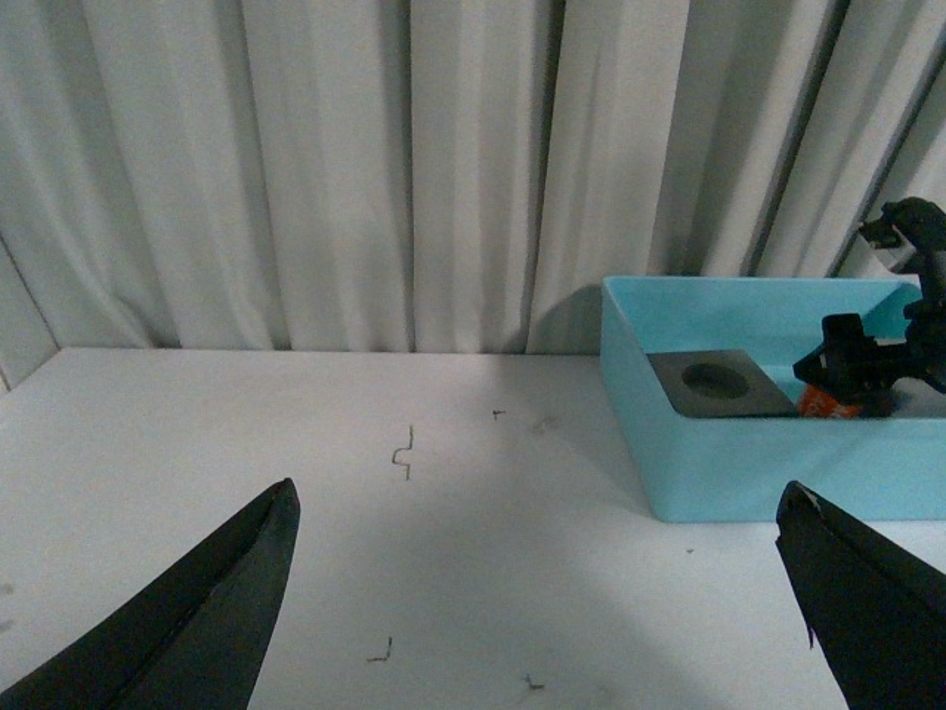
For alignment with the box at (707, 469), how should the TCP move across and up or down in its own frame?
Right 15.4cm / down 19.7cm.

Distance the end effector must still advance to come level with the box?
23.8cm.

